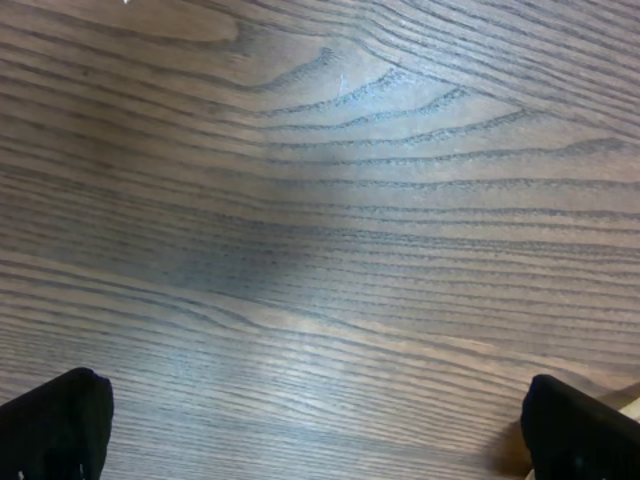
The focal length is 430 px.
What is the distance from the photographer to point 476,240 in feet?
0.710

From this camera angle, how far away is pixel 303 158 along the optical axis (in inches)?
7.68

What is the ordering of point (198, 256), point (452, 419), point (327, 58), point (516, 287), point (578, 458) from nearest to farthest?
point (578, 458)
point (327, 58)
point (198, 256)
point (516, 287)
point (452, 419)

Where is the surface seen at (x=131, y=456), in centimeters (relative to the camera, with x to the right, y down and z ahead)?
(-10.5, 12.1, 23.7)

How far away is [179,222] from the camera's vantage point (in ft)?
0.651

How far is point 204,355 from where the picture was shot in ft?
0.726

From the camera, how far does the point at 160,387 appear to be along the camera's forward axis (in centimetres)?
22.5

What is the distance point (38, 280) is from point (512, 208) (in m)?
0.230

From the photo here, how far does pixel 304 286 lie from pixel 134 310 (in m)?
0.084

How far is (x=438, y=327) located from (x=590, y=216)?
9.4cm

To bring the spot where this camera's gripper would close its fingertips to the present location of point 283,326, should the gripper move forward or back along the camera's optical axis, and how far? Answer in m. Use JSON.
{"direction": "forward", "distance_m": 0.126}

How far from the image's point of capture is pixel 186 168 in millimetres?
191

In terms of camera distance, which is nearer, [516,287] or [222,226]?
[222,226]

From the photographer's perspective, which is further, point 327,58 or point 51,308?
point 51,308

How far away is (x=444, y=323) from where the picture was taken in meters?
0.230

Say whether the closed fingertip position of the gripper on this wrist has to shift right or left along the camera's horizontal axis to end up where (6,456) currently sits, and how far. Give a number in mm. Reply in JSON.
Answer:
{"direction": "left", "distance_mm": 46}

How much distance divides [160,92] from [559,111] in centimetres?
17.8

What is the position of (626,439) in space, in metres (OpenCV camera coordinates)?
(0.047, 0.031, 0.067)

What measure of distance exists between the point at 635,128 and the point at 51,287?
0.943ft

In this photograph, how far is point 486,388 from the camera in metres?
0.246

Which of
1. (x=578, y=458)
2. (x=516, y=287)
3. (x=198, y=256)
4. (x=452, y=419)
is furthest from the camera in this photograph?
(x=452, y=419)

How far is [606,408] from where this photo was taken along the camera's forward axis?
0.076m

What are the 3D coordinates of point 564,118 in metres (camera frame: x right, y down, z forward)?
(0.113, -0.057, 0.201)

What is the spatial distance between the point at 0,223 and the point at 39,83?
6.6 centimetres

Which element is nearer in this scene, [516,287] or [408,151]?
[408,151]

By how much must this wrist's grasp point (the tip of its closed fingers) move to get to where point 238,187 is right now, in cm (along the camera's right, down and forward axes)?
(-3.5, -5.8, 10.1)

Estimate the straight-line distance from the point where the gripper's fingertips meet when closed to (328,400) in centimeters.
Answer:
15.3
